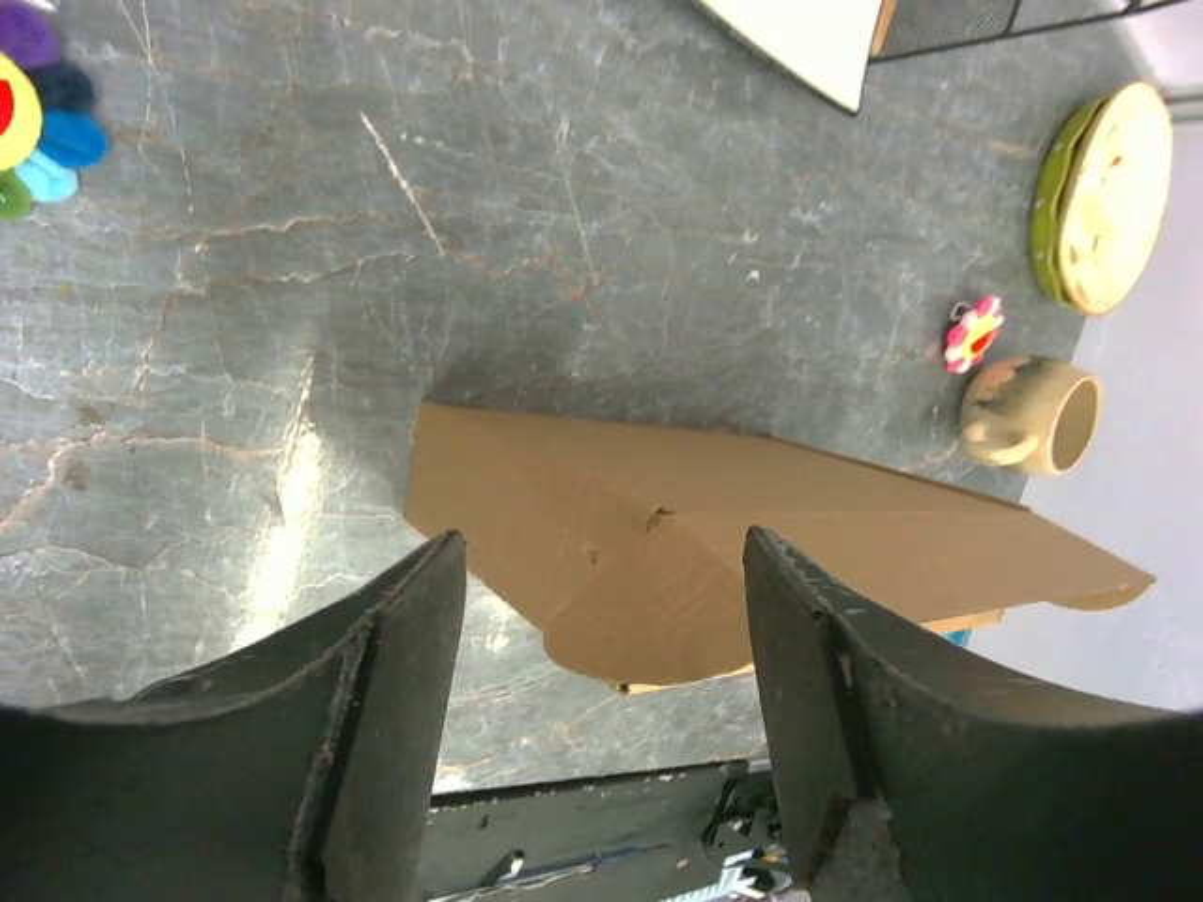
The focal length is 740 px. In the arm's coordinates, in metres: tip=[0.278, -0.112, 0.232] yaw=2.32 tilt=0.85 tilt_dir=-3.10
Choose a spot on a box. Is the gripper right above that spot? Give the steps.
Box: at (604, 527)
Where the gripper would land: (307, 386)
Error right in the picture ~ 0.044 m
Error up in the picture ~ -0.026 m
Picture right, in the arm's axes = (cos(yaw), sin(yaw)) = (cos(2.32), sin(2.32)) = (-0.681, 0.732)
Picture up, in the arm's axes = (-sin(yaw), cos(yaw)) = (-0.732, -0.681)
Move = error right * picture right + error up * picture up = 0.044 * (-0.681, 0.732) + (-0.026) * (-0.732, -0.681) = (-0.011, 0.050) m
Goal = tip + move = (0.278, -0.112) + (-0.011, 0.050) = (0.267, -0.062) m
Length of the move = sqrt((-0.011)**2 + 0.050**2) = 0.051 m
Lined up (within 0.02 m)? 0.051 >= 0.02, so no
